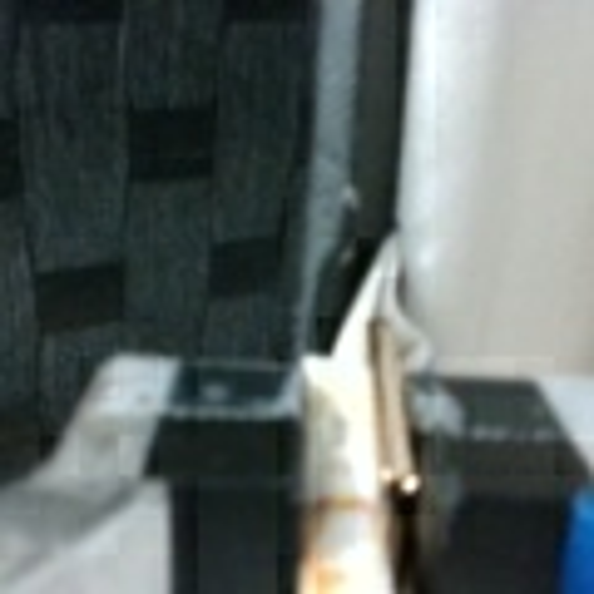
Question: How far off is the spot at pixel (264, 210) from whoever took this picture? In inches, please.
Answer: about 12.8 in

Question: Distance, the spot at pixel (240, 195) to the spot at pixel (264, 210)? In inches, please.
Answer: about 0.6 in

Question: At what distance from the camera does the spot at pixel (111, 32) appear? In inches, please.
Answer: about 10.1 in

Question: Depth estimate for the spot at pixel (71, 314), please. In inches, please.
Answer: about 11.9 in

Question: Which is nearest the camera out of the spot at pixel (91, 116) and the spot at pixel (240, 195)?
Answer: the spot at pixel (91, 116)

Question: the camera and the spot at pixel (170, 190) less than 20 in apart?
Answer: yes

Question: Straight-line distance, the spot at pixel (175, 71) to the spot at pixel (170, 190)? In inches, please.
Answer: about 1.8 in

